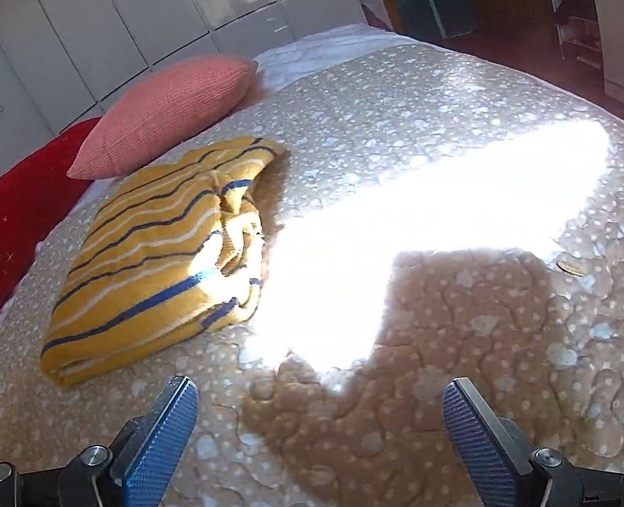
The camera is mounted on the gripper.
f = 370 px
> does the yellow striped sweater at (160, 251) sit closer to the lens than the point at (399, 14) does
yes
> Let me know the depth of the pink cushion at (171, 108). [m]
0.594
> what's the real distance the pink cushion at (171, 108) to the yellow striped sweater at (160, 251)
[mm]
477
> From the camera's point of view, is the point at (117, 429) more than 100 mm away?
yes
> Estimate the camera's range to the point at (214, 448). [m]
0.159
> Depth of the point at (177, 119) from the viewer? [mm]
610
